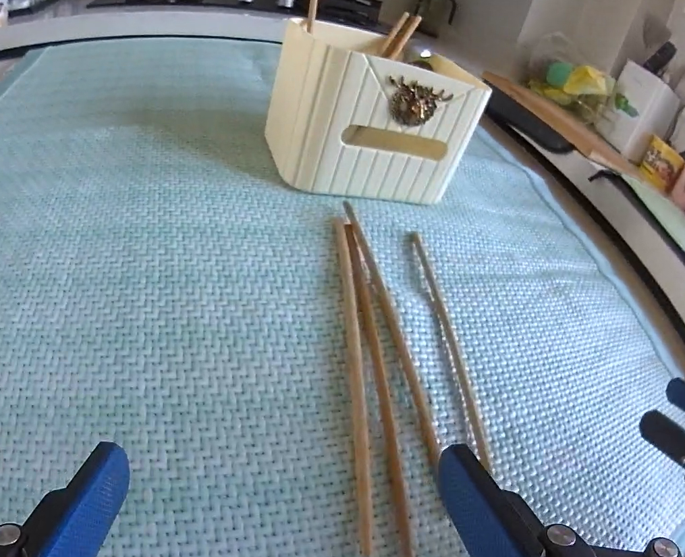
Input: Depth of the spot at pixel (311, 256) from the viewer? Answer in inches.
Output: approximately 11.0 in
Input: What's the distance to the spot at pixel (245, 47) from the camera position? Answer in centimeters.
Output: approximately 65.2 cm
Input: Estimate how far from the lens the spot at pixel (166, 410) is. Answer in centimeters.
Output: approximately 17.3 cm
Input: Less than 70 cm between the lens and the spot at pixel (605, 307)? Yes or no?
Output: yes
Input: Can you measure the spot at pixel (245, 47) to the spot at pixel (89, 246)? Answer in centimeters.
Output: approximately 57.7 cm
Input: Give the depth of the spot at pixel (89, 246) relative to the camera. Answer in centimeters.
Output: approximately 23.1 cm
